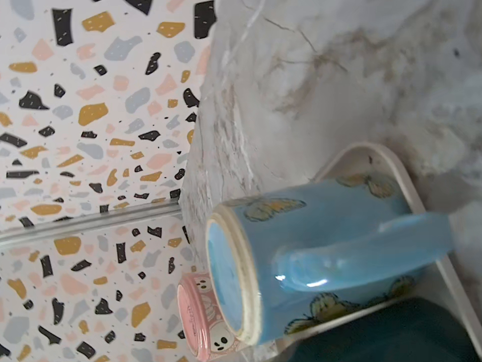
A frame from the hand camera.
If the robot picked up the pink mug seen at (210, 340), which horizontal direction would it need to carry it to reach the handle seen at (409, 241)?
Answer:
right
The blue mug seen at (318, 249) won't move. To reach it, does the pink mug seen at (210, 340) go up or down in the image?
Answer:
up
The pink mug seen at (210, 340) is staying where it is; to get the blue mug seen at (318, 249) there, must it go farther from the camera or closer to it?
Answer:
farther
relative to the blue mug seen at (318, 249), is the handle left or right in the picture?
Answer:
right
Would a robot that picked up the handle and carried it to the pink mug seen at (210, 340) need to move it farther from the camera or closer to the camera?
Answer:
farther
